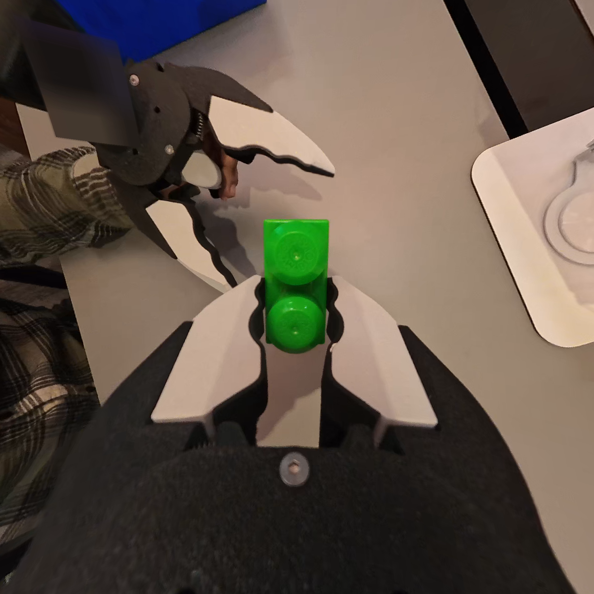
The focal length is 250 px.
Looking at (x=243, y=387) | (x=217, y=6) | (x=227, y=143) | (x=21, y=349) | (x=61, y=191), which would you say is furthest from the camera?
(x=21, y=349)

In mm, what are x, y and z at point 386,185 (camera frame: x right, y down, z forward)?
(105, -130, 292)

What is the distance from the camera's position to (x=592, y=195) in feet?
0.829

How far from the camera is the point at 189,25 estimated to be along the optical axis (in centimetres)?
32.1

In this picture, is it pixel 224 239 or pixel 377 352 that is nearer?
pixel 377 352

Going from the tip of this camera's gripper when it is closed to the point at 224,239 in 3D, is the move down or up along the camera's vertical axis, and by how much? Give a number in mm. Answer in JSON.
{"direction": "up", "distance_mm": 64}

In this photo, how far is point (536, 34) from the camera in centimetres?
27.6

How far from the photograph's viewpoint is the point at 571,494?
25.2 cm

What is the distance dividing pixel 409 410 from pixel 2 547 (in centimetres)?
54.0

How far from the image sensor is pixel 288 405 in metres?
0.297

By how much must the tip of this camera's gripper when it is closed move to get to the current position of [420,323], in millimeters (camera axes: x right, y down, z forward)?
(139, 39, 137)

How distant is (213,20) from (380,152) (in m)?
0.281

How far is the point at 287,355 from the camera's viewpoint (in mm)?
300

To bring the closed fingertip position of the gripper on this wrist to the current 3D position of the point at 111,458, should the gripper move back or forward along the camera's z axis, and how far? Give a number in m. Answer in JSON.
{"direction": "back", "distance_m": 0.090}

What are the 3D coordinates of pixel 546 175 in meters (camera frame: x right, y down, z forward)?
(0.266, -0.129, 0.265)

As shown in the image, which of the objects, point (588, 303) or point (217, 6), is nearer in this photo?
point (588, 303)

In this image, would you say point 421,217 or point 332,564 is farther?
point 421,217

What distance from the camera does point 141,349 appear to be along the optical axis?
327mm

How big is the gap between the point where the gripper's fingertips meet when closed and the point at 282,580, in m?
0.118

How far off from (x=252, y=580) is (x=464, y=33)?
48.5cm

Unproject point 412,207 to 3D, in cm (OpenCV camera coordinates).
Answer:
(13.3, -10.3, 28.7)

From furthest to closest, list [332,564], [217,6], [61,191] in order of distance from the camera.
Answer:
[217,6]
[61,191]
[332,564]

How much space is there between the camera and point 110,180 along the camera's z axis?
0.176 meters

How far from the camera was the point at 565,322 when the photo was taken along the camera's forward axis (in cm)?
25.7

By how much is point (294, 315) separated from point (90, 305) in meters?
0.365

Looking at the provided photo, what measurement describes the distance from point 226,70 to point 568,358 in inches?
20.65

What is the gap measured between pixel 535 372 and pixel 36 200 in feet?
1.763
